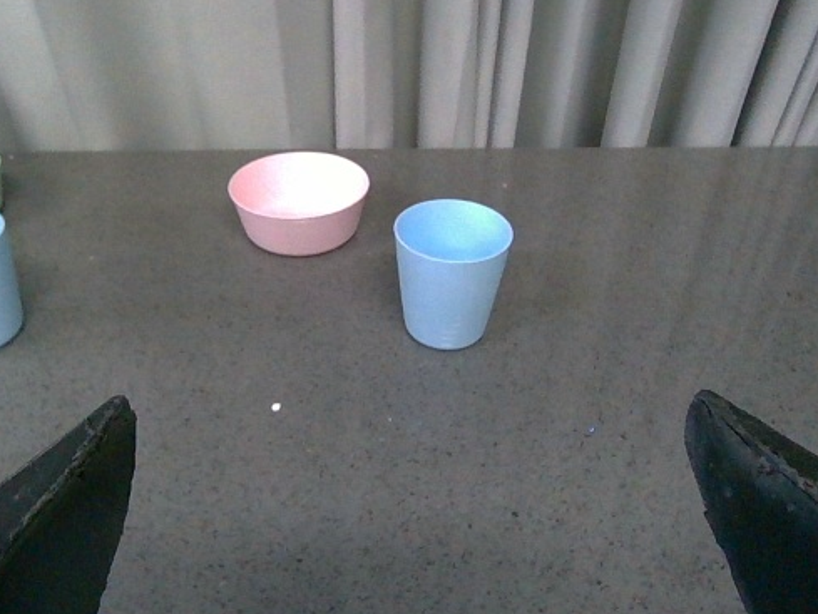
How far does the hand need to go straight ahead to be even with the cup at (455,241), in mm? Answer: About 343 mm
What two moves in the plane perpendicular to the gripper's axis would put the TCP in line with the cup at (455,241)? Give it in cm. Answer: Right: 6 cm, then down: 16 cm
